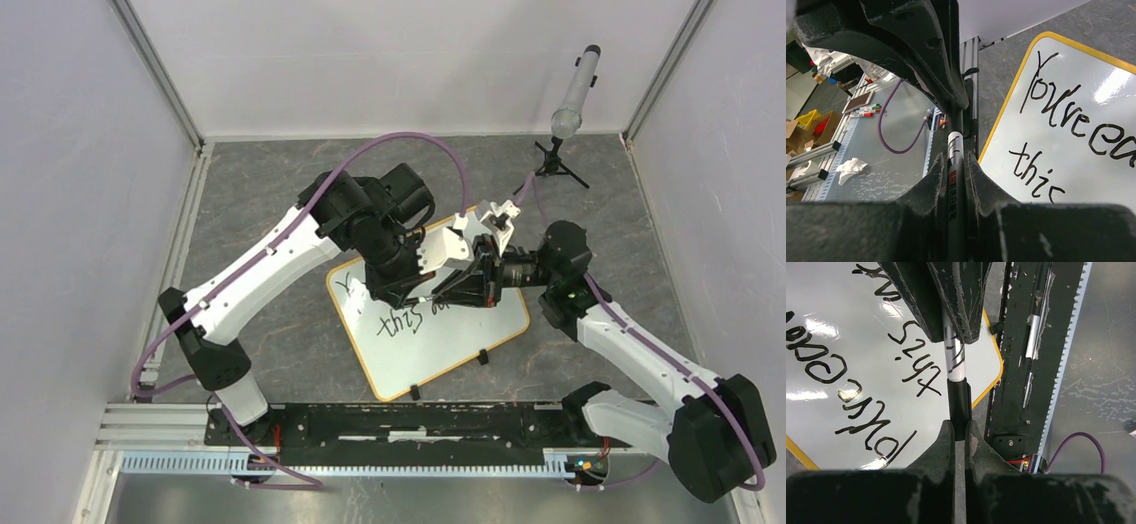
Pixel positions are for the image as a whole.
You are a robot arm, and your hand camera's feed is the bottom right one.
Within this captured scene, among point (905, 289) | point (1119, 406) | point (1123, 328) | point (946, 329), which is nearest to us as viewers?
point (905, 289)

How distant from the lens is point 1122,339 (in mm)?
416

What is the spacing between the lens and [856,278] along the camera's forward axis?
0.21m

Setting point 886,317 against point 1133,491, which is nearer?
point 886,317

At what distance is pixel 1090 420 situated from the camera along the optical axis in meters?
0.48

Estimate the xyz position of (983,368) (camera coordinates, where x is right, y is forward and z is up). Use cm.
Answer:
(3.3, 34.1, 3.6)

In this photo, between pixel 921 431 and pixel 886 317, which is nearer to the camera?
pixel 886 317

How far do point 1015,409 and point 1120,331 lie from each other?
22.9 centimetres

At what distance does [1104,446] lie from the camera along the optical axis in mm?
522

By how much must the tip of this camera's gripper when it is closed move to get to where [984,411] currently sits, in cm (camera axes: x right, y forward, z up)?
(4.3, 28.8, -1.5)

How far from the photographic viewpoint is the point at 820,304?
19.3 centimetres

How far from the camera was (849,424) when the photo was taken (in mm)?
214

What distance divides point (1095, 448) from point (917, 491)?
584mm

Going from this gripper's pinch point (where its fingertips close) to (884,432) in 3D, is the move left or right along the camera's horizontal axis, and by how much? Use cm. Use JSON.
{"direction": "left", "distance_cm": 7.7}

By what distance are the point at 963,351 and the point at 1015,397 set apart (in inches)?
12.96

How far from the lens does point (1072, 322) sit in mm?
389

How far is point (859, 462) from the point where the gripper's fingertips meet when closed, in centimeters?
12.9

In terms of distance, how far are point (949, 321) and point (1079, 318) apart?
35.7 centimetres

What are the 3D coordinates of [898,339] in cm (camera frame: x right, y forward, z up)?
(-6.4, 24.6, 5.6)

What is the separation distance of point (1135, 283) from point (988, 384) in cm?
29.6

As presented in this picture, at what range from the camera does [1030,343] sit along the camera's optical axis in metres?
0.39

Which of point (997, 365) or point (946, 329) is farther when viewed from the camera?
point (997, 365)

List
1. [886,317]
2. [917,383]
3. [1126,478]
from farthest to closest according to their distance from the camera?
[1126,478] > [917,383] > [886,317]

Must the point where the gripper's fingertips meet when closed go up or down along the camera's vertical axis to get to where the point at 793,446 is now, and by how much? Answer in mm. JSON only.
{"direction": "down", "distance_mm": 23}

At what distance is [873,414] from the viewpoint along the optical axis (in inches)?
9.04

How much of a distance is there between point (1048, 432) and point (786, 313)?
1.491 ft

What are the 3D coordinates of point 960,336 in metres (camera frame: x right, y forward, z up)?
(0.000, 0.108, 0.026)
